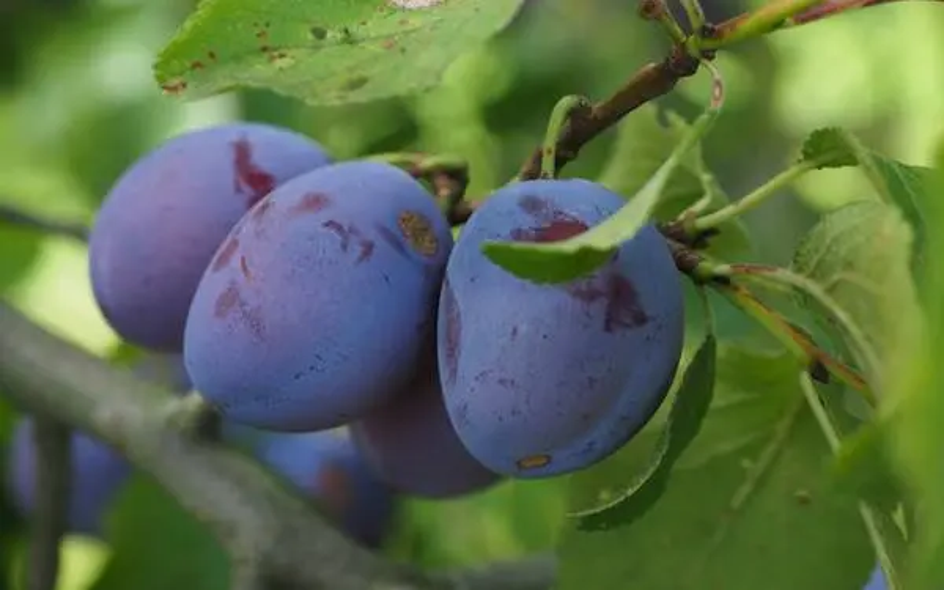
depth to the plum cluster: 15.7 in
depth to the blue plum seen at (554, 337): 14.6 in
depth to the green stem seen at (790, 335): 15.4 in
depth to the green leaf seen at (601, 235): 13.3 in
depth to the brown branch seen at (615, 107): 15.3 in
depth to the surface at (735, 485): 16.8 in
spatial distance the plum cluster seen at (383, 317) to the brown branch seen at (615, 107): 2.0 in
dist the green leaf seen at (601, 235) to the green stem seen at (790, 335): 2.5 in
